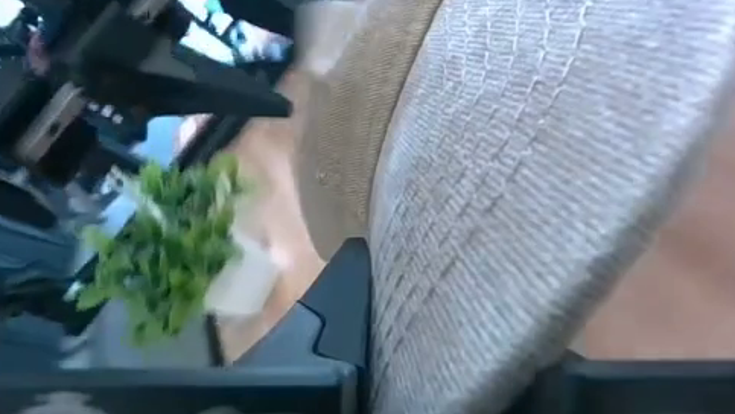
Q1. What's the range from the camera to the point at column 124, row 267? A rough figure will do.
A1. 369 mm.

Q2. I need to know which of the point at column 560, row 28 and the point at column 177, row 210 is farther from the camera.
A2. The point at column 177, row 210.

Q3. Identify the one closer to the camera: the point at column 373, row 369 or the point at column 222, row 78.
A3. The point at column 373, row 369.

Q4. In this image, is the point at column 330, row 346 over 100 mm away from the camera? Reply YES or NO.
A4. NO.

Q5. Give me the direct distance from the point at column 177, row 210 to the point at column 560, row 28. A rough figure will do.
A5. 375 mm.

Q6. How distant is the point at column 330, row 346 from the point at column 216, row 283? A rough figure will do.
A6. 363 mm.

